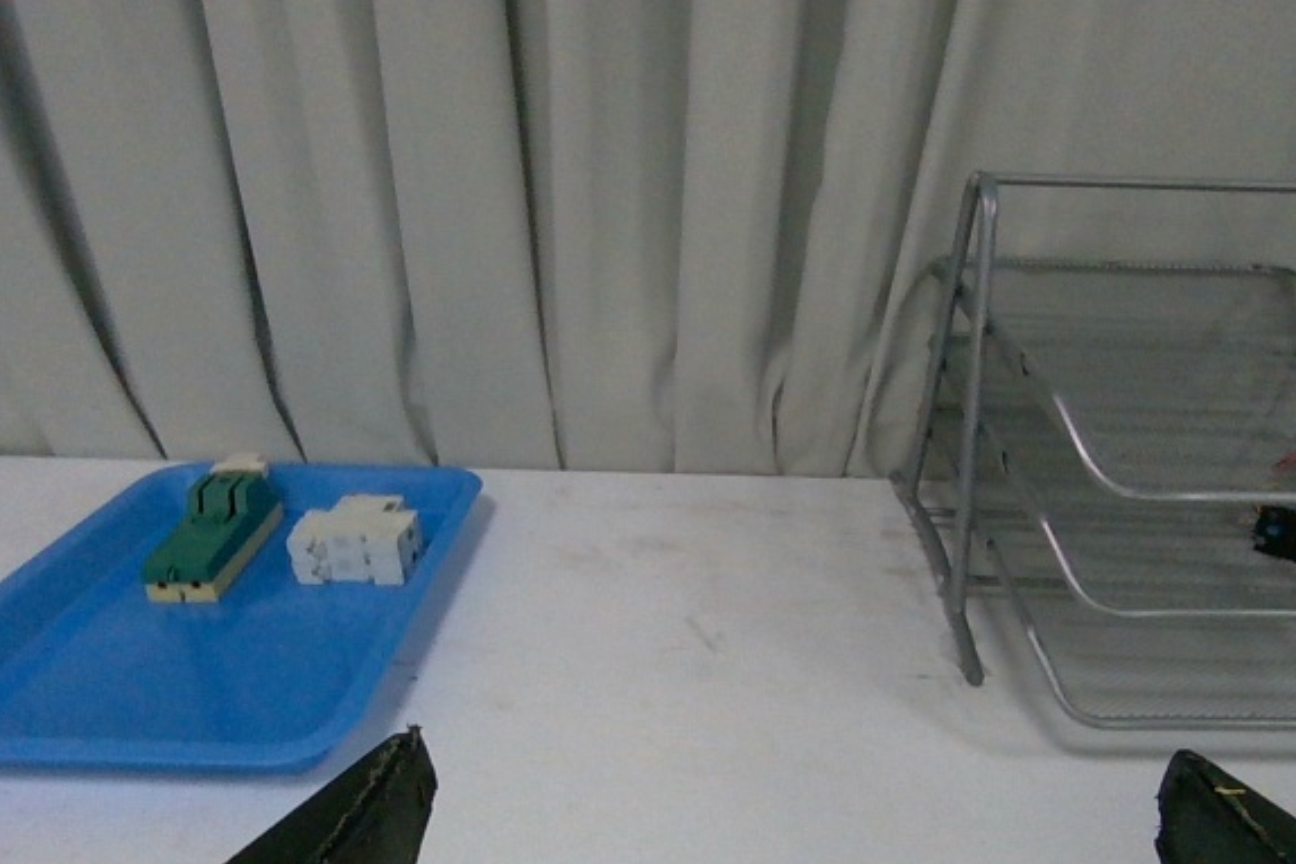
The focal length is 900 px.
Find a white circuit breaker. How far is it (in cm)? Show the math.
Pixel: (355, 542)
Edges: (287, 540), (421, 540)
Apparent size = 421 - 287 = 134 px
Physical size ≈ 8.8 cm
Depth = focal length × physical size / apparent size = 900 × 8.8 / 134 = 59.1 cm
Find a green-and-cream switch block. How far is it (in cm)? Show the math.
Pixel: (215, 533)
Edges: (167, 601), (260, 470)
Apparent size = √((260 - 167)² + (601 - 470)²) = 161 px
Physical size ≈ 11.8 cm
Depth = focal length × physical size / apparent size = 900 × 11.8 / 161 = 66.0 cm
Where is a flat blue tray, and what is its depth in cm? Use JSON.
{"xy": [114, 677], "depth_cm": 53.4}
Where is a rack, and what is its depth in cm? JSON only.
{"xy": [965, 429], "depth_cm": 54.1}
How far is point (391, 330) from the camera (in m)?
0.70
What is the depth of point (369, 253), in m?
0.66
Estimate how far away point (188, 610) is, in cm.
59.4
